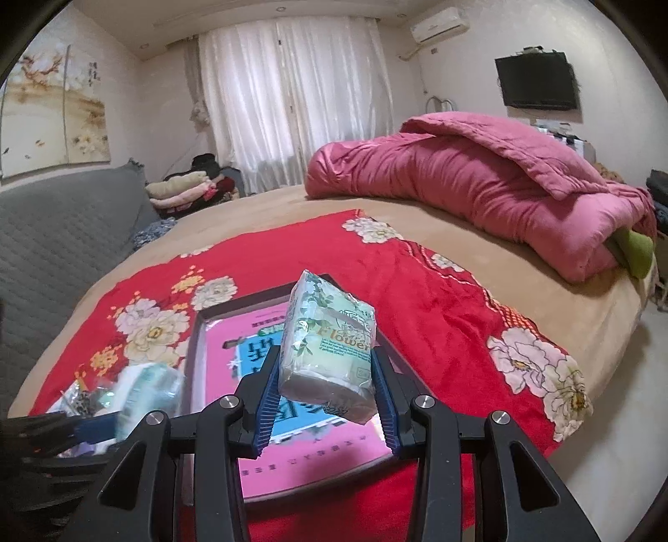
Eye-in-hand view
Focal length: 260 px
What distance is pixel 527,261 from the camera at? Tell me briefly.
Close to 400 mm.
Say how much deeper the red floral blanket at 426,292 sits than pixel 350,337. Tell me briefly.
Estimated 248 mm.
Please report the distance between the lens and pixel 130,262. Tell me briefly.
Looks like 871 mm.
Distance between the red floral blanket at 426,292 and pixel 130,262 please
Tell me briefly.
Straight line: 1132 mm.
